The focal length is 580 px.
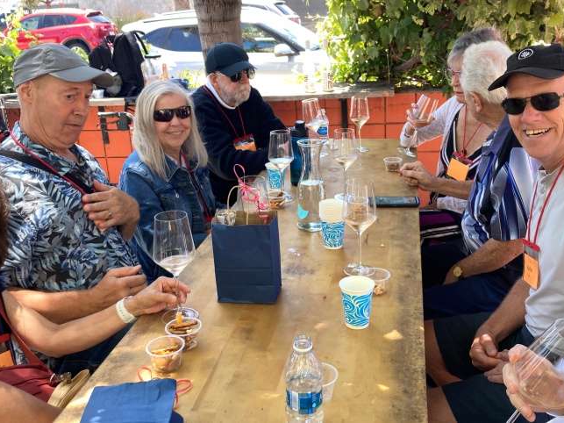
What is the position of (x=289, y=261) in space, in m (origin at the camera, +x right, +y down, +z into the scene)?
(0.03, 0.21, 2.40)

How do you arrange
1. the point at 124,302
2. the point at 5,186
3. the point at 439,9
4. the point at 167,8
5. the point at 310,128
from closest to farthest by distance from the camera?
the point at 124,302 → the point at 5,186 → the point at 310,128 → the point at 439,9 → the point at 167,8

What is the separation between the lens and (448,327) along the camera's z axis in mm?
2660

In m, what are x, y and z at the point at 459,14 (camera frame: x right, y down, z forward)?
(1.61, -1.79, 5.19)

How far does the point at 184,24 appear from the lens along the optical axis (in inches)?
402

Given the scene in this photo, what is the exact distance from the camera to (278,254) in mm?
2069

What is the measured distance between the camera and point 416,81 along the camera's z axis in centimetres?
590

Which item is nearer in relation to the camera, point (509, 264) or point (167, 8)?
point (509, 264)

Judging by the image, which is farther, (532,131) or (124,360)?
(532,131)

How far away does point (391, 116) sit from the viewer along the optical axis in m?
5.55

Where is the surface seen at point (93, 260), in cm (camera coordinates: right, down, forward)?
(-87, 22, 269)

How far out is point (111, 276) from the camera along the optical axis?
8.22ft

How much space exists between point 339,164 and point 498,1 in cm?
289

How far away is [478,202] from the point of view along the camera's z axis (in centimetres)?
288

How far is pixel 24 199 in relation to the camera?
99.0 inches

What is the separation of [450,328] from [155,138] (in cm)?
186

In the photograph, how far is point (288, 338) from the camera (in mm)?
1835

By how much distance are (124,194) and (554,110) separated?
199cm

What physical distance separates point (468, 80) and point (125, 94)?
4.06 m

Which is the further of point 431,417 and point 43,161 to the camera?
point 43,161

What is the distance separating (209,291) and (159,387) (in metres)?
0.70

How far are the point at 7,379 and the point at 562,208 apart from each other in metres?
2.08

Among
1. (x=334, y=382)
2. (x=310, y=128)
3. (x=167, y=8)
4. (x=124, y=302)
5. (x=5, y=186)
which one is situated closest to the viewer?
(x=334, y=382)
